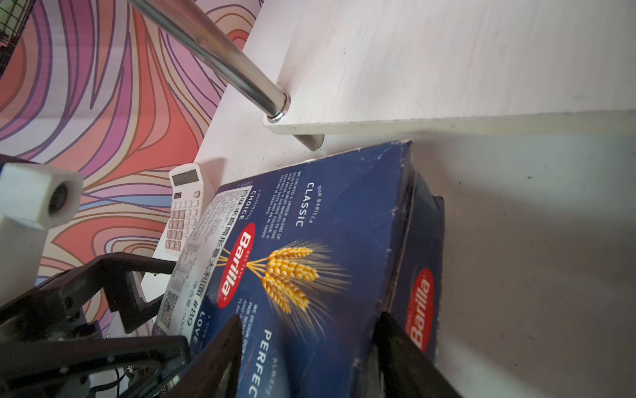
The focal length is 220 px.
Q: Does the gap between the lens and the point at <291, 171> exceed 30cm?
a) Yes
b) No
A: b
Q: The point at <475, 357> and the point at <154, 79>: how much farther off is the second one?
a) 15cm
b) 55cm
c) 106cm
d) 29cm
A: d
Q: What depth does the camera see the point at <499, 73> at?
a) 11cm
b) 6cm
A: a
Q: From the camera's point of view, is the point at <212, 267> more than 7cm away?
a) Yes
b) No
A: a
